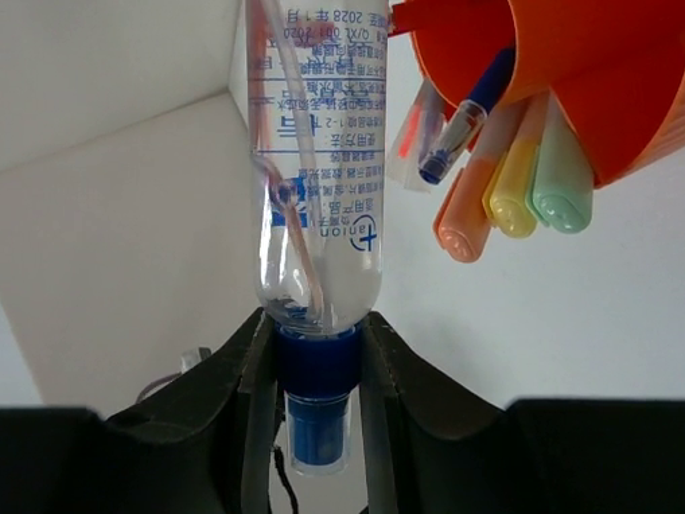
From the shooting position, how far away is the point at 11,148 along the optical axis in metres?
0.869

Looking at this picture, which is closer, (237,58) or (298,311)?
(298,311)

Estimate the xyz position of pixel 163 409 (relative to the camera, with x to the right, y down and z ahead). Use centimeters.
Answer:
(-2.5, 2.2, 7.4)

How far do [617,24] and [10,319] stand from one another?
3.335 feet

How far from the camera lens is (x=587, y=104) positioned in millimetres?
195

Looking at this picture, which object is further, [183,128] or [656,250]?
[183,128]

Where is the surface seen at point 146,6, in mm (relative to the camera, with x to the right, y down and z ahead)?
(-264, -337, 686)

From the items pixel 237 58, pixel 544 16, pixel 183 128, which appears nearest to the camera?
pixel 544 16

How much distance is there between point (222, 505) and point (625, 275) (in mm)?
330

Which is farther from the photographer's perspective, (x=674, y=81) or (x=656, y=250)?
(x=656, y=250)

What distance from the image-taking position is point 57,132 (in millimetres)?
895

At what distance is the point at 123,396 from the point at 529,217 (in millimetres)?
927

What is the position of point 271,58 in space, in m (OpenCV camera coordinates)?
(-0.015, -0.041, 0.108)

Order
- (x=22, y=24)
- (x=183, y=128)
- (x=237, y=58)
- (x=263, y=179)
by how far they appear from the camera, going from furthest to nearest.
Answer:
1. (x=183, y=128)
2. (x=237, y=58)
3. (x=22, y=24)
4. (x=263, y=179)

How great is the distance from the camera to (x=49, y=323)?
0.928 meters

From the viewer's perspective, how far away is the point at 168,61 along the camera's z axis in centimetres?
85.6

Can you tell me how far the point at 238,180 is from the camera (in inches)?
41.64

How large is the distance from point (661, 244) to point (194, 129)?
915 mm

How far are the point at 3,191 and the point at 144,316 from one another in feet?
1.124

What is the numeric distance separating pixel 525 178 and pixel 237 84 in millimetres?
909

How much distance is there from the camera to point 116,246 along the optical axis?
97.6 cm

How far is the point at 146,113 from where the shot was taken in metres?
0.998

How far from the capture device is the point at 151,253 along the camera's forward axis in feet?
3.260
